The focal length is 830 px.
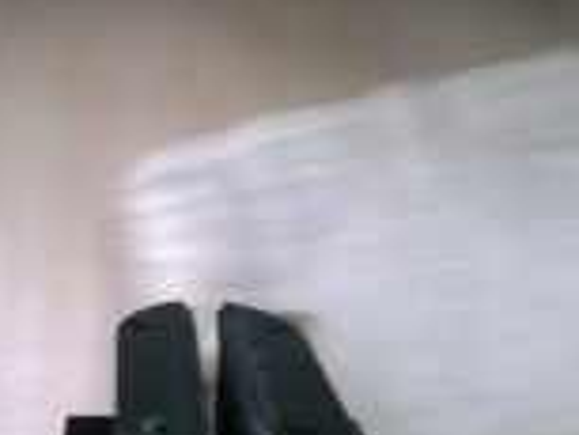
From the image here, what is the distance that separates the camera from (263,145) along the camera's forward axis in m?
0.169

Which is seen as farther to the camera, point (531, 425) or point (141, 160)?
point (141, 160)

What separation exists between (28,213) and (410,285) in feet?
0.239

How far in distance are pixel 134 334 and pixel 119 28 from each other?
0.372 ft

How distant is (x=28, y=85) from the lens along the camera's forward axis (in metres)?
0.178

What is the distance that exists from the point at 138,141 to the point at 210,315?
48 millimetres

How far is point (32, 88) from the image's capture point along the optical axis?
0.177 meters

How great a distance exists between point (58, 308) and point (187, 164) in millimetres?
40

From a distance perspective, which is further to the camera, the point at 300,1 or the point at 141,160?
the point at 300,1

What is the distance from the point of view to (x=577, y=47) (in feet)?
0.605

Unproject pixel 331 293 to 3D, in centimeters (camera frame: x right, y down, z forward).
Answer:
(0.7, 1.3, 14.4)

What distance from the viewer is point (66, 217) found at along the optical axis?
0.512 feet

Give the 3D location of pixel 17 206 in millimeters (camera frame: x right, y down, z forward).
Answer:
(-54, -3, 158)

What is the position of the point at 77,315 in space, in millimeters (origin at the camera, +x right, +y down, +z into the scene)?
(-37, 17, 140)

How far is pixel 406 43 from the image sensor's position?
186 millimetres

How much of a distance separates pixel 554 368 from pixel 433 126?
62 millimetres

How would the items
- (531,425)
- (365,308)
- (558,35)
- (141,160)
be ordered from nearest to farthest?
(531,425) < (365,308) < (141,160) < (558,35)

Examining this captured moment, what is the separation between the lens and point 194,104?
6.88 inches

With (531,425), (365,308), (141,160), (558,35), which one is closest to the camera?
(531,425)

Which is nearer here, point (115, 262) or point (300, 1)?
point (115, 262)

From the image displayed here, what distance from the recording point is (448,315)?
0.138m

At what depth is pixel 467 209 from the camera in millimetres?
156

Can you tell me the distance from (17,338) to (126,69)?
68mm
